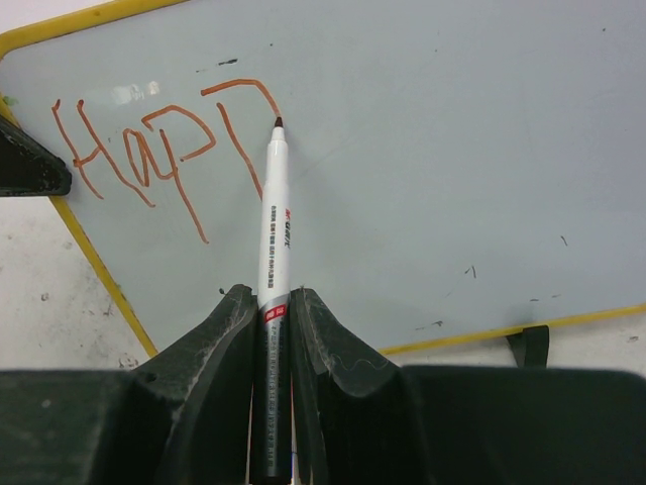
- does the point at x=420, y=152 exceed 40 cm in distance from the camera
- no
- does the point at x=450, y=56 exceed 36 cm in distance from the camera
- no
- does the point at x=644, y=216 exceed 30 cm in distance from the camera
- no
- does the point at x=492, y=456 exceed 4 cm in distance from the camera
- no
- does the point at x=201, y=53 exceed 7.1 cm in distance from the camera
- yes
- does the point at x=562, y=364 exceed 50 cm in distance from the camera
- no
